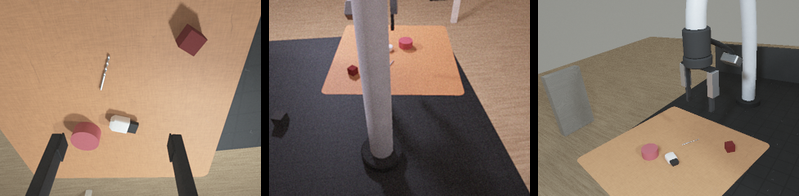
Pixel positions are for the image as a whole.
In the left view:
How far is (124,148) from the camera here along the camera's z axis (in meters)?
0.360

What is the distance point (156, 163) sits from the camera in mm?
388

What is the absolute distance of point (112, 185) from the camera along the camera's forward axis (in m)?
2.242

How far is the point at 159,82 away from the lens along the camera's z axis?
263 millimetres

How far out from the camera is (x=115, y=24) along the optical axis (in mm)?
217

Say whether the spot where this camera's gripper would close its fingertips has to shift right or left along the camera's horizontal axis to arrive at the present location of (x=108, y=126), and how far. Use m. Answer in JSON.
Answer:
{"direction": "left", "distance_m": 0.029}

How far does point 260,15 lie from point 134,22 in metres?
0.142

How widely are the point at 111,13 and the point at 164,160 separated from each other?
30.0 centimetres

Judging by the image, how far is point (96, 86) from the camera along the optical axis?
0.273 m

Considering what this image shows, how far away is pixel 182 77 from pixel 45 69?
0.195m

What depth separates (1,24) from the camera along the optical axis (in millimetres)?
221

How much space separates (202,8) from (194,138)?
8.77 inches

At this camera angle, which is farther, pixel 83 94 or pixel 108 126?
pixel 108 126

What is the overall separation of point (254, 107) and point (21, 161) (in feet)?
7.558

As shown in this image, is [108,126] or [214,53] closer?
[214,53]

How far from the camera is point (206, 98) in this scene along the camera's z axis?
27.8 cm

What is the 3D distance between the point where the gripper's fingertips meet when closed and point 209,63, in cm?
17.4

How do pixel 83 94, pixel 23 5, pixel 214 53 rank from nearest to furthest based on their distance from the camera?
pixel 23 5 < pixel 214 53 < pixel 83 94

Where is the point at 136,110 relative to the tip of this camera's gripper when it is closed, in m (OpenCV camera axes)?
(0.020, -0.012, 0.158)

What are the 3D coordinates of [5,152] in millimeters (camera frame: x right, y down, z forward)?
(-1323, 577, 1906)

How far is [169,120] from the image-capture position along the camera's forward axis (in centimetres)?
31.0

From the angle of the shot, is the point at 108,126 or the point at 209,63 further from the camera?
the point at 108,126

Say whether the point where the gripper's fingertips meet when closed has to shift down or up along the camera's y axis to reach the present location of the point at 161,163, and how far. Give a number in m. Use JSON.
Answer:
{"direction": "down", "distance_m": 0.110}

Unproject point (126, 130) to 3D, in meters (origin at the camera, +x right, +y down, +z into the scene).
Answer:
(-0.007, 0.054, 0.305)

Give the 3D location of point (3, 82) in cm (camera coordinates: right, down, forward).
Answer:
(-19.1, -2.3, 27.3)

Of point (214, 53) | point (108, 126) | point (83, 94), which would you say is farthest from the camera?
point (108, 126)

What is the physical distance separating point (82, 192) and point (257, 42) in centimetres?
265.8
